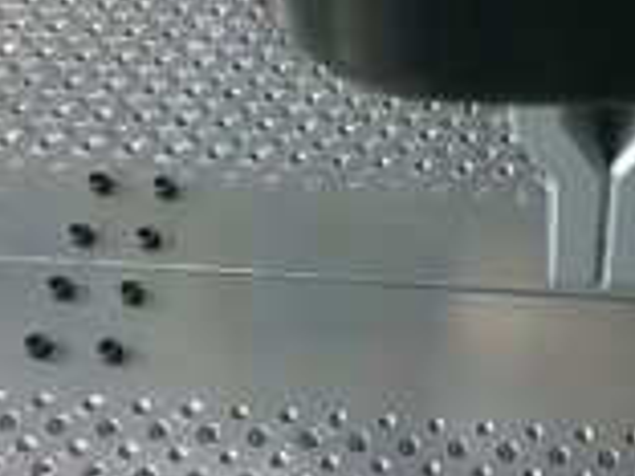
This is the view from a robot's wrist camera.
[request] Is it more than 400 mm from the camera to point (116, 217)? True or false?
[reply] true
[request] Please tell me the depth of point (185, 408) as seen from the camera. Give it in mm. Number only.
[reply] 520
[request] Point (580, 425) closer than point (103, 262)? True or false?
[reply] true
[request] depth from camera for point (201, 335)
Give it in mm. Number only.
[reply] 540
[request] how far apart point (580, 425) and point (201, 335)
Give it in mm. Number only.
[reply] 164
